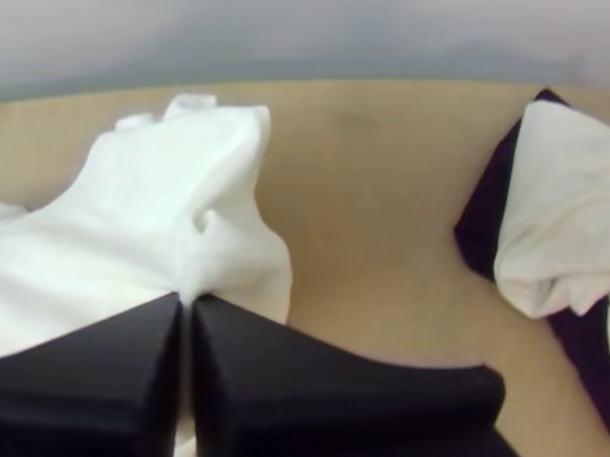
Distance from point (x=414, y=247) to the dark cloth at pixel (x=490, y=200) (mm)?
61 mm
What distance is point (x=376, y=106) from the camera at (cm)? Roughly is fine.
34 cm
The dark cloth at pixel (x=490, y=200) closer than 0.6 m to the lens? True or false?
true
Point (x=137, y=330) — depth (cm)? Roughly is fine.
7 cm
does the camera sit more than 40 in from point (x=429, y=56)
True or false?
false
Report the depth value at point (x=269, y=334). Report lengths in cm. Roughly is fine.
7 cm
